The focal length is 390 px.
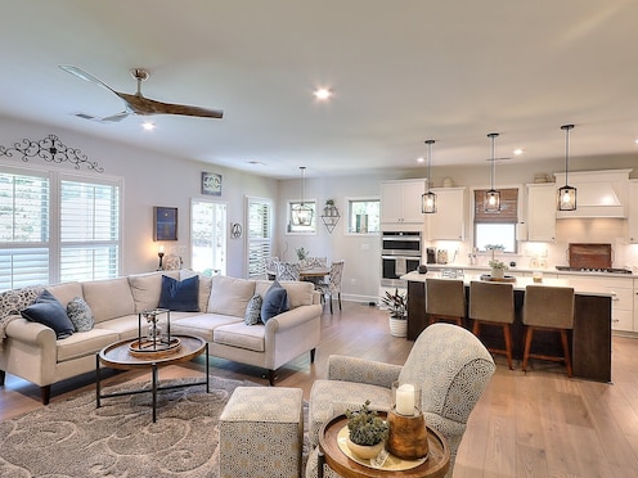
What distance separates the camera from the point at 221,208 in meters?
7.48

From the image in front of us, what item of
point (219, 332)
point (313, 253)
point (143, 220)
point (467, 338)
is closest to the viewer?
point (467, 338)

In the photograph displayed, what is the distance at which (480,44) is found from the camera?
2645 millimetres

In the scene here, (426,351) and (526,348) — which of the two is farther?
(526,348)

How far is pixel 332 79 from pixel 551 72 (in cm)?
168

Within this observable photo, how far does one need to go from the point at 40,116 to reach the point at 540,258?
747cm

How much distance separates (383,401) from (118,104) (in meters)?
3.62

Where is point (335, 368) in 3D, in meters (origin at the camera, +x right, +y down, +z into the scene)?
(0.11, 0.93, 2.77)

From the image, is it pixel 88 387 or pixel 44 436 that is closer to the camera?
pixel 44 436

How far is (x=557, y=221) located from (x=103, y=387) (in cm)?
696

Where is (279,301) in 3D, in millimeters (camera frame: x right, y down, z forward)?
(-426, 669, 4116)

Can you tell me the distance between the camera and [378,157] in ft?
21.5

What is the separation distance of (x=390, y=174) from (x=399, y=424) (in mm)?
6808

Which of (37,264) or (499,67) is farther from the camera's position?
(37,264)

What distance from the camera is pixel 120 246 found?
5476 millimetres

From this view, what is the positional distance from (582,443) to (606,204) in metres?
4.57

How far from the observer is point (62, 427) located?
282 centimetres

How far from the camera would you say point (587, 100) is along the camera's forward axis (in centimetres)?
371

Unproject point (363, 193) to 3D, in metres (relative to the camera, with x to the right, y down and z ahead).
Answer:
(0.93, -0.96, 8.28)

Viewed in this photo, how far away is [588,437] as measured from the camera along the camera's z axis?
9.77ft

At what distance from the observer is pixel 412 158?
669 centimetres

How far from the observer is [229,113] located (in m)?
4.10

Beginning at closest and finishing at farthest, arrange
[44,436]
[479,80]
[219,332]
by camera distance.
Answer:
[44,436] → [479,80] → [219,332]
